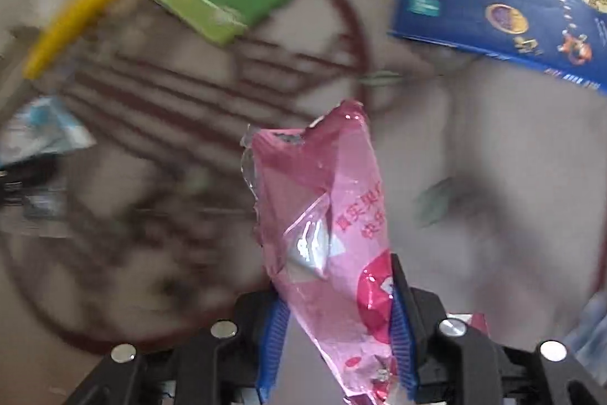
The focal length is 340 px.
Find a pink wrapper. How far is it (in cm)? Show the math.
Location: (317, 187)
Edge pixels: (274, 284), (390, 265)
Size in pixels = √((390 - 274)² + (284 - 265)²) = 118 px
Real size ≈ 3.4 cm
Depth = focal length × real size / size in pixels = 340 × 3.4 / 118 = 9.8 cm
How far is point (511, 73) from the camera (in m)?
0.23
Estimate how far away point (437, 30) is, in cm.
24.1
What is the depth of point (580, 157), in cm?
20.1
